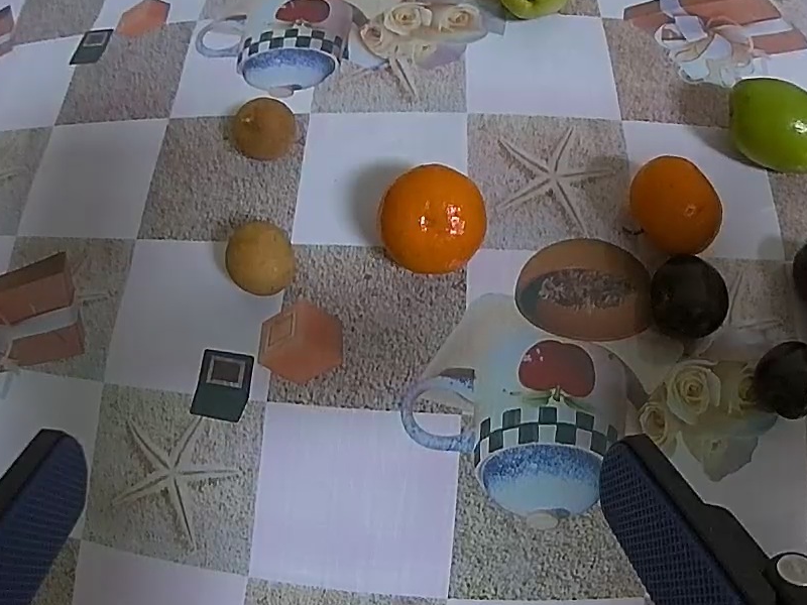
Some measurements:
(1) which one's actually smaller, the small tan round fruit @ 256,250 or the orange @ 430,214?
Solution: small tan round fruit
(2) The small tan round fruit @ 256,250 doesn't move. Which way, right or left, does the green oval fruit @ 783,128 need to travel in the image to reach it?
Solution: left
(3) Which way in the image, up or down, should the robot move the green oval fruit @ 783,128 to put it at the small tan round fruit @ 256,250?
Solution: down
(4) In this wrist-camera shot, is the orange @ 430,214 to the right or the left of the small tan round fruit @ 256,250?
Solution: right
